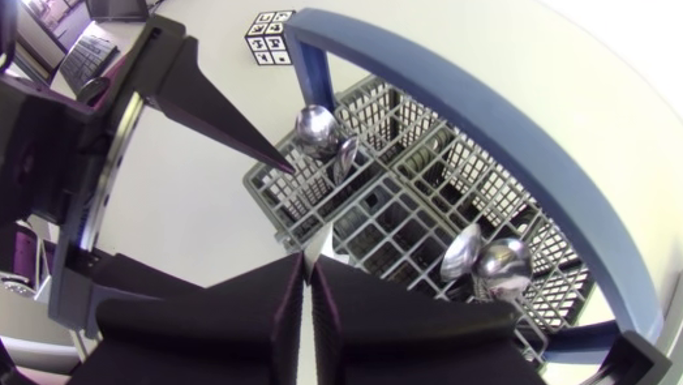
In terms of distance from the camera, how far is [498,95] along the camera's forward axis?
0.246ft

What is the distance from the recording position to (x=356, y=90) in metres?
0.202

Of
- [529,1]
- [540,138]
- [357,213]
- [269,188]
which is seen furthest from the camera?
[529,1]

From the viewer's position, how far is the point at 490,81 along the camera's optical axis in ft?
1.112

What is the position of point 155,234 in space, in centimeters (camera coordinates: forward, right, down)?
(31.8, -23.2, 5.5)

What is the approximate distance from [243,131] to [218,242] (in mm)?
220

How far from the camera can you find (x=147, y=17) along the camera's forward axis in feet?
1.809

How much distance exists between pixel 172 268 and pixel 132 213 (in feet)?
0.384

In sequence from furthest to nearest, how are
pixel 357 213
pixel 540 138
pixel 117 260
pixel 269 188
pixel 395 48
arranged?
pixel 269 188, pixel 357 213, pixel 117 260, pixel 395 48, pixel 540 138

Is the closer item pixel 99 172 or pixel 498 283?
pixel 99 172

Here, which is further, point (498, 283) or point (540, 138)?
point (498, 283)

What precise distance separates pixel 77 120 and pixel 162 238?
281mm

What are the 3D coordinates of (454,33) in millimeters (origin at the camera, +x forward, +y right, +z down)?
(383, 178, -238)

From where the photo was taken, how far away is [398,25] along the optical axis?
402mm

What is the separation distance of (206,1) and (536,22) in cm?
70.5

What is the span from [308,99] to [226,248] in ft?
0.664

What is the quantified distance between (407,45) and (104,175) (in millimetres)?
135

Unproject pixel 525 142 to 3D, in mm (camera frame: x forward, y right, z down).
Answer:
(69, 50, -13)

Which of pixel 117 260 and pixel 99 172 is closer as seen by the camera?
pixel 99 172

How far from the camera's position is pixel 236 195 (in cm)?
32.4

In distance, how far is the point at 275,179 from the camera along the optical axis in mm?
192

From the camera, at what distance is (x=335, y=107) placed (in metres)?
0.197

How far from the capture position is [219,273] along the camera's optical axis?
28.9 cm
